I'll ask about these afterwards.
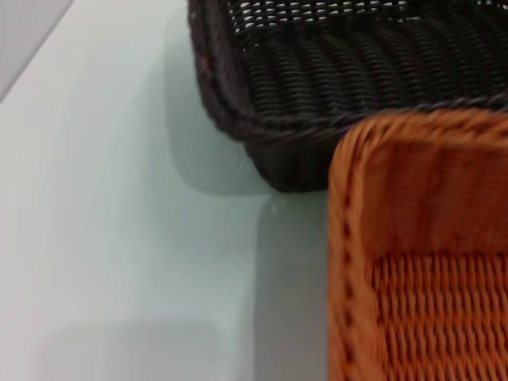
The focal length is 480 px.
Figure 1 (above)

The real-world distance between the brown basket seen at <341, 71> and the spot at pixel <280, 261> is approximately 8in.
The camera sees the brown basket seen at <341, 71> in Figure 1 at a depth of 18in.
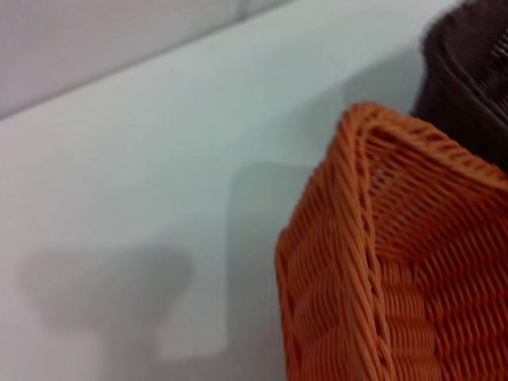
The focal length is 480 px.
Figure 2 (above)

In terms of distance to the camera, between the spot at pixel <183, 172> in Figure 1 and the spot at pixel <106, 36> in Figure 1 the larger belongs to the spot at pixel <106, 36> in Figure 1.
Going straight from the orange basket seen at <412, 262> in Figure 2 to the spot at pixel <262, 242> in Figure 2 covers 5in.
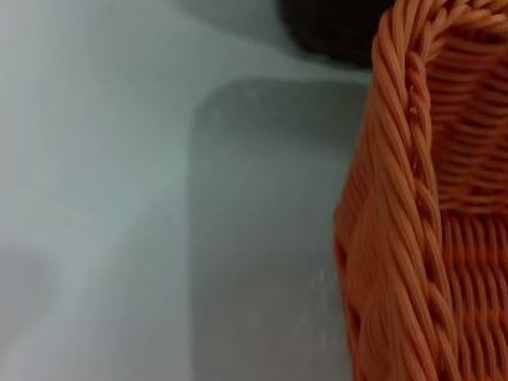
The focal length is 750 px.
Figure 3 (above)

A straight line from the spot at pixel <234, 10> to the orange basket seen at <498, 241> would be 7in long.
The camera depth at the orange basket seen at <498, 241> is 15in.
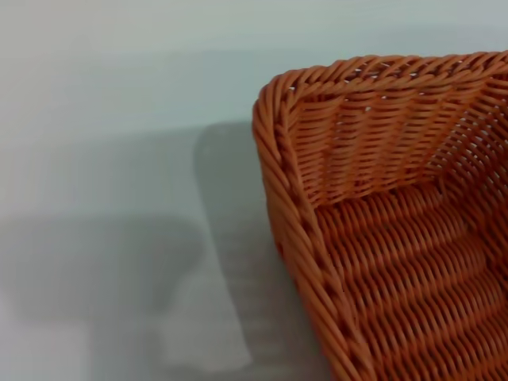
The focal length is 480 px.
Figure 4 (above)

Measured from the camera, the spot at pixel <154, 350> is 11in away.
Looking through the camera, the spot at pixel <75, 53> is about 14in away.
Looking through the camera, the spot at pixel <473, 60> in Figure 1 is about 18in away.
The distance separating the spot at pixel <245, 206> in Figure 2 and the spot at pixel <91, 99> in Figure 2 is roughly 7in.
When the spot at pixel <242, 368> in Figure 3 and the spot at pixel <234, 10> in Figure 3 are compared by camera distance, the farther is the spot at pixel <234, 10> in Figure 3.
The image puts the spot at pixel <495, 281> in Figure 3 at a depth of 15in.
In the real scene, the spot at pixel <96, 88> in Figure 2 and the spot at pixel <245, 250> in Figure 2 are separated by 8in, point to point.
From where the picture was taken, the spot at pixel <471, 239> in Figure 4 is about 14in away.
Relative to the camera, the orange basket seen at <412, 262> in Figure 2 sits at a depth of 16in.
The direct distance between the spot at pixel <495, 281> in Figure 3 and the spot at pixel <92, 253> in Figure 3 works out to 8in.
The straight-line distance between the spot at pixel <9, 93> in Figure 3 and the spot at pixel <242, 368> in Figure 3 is 7in.
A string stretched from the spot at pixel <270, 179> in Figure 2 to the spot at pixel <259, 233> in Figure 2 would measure 2in.
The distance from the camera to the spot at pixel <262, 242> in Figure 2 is 16in.
